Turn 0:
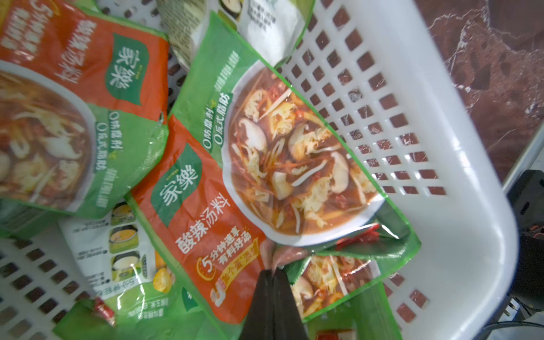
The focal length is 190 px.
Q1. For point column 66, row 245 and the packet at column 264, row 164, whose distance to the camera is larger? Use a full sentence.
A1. Looking at point column 66, row 245 and the packet at column 264, row 164, the one further back is point column 66, row 245.

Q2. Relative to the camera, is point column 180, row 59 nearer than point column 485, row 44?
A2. yes

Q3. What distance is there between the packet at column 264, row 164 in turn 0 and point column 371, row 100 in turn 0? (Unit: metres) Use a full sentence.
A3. The packet at column 264, row 164 in turn 0 and point column 371, row 100 in turn 0 are 0.066 m apart.

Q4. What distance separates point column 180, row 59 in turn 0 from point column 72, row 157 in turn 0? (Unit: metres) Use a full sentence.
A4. Taking depth into account, point column 180, row 59 in turn 0 and point column 72, row 157 in turn 0 are 0.090 m apart.

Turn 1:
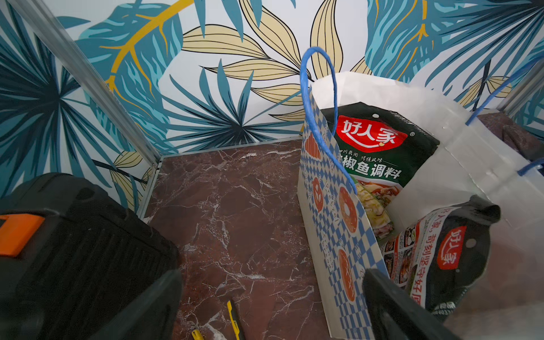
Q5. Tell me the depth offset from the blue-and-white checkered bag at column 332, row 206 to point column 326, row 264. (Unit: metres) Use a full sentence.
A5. The additional distance from the camera to point column 326, row 264, beyond the blue-and-white checkered bag at column 332, row 206, is 0.071 m.

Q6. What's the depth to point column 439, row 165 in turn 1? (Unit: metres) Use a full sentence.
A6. Seen from the camera, point column 439, row 165 in turn 1 lies at a depth of 0.278 m.

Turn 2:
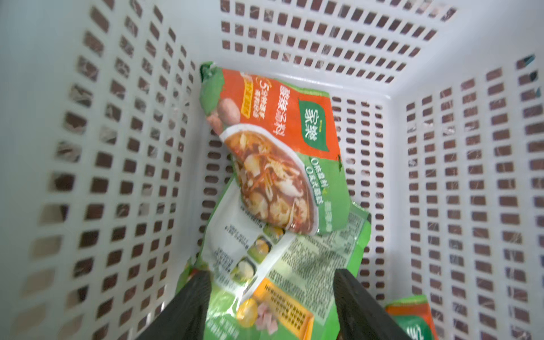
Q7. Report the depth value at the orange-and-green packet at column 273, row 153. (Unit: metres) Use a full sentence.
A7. The estimated depth of the orange-and-green packet at column 273, row 153 from the camera is 0.145 m.

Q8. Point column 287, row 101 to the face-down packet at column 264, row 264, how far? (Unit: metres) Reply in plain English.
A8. Straight-line distance, point column 287, row 101 to the face-down packet at column 264, row 264: 0.124 m.

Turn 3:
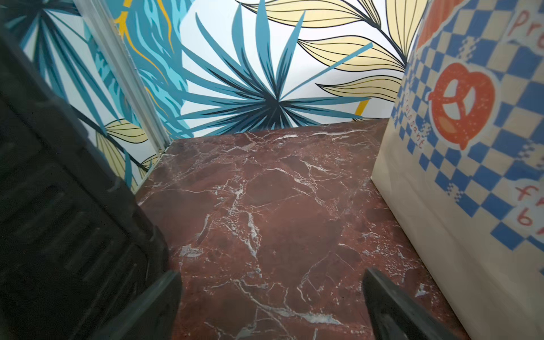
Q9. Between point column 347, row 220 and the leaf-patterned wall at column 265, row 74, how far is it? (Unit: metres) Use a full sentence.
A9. A straight line from the leaf-patterned wall at column 265, row 74 to point column 347, row 220 would be 0.332 m long.

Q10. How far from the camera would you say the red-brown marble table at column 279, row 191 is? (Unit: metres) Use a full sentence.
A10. From the lens, the red-brown marble table at column 279, row 191 is about 0.308 m away.

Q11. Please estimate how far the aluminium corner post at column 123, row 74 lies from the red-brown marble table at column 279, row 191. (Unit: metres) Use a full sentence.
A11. The segment joining the aluminium corner post at column 123, row 74 and the red-brown marble table at column 279, row 191 has a length of 0.396 m.

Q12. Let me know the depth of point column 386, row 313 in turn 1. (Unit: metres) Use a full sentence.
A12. Point column 386, row 313 in turn 1 appears at a camera distance of 0.078 m.

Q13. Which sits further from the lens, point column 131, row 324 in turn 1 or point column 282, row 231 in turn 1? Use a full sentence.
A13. Of point column 282, row 231 in turn 1 and point column 131, row 324 in turn 1, the more remote from the camera is point column 282, row 231 in turn 1.

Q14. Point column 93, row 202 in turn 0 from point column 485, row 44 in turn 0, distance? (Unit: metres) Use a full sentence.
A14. In the real scene, point column 93, row 202 in turn 0 and point column 485, row 44 in turn 0 are separated by 0.383 m, point to point.

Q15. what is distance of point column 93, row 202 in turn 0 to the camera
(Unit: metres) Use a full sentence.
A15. The camera is separated from point column 93, row 202 in turn 0 by 0.121 m.

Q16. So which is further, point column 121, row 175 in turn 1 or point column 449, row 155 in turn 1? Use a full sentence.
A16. Checking point column 121, row 175 in turn 1 against point column 449, row 155 in turn 1, the farther from the camera turns out to be point column 121, row 175 in turn 1.

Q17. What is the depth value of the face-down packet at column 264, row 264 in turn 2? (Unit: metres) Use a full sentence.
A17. From the lens, the face-down packet at column 264, row 264 in turn 2 is about 0.141 m away.

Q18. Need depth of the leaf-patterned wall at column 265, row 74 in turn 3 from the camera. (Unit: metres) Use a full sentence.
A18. Along the camera's viewing axis, the leaf-patterned wall at column 265, row 74 in turn 3 is 0.424 m out.

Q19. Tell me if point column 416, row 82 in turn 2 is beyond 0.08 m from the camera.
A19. yes

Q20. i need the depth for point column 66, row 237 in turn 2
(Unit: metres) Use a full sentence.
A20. The estimated depth of point column 66, row 237 in turn 2 from the camera is 0.077 m.

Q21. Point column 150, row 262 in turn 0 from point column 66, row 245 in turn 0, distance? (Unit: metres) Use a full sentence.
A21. The direct distance between point column 150, row 262 in turn 0 and point column 66, row 245 in turn 0 works out to 0.067 m.

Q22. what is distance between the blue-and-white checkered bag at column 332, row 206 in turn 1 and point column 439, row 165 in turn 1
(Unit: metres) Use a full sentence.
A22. The blue-and-white checkered bag at column 332, row 206 in turn 1 and point column 439, row 165 in turn 1 are 0.188 m apart.

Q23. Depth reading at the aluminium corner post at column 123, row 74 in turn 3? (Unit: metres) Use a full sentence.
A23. The estimated depth of the aluminium corner post at column 123, row 74 in turn 3 from the camera is 0.394 m.

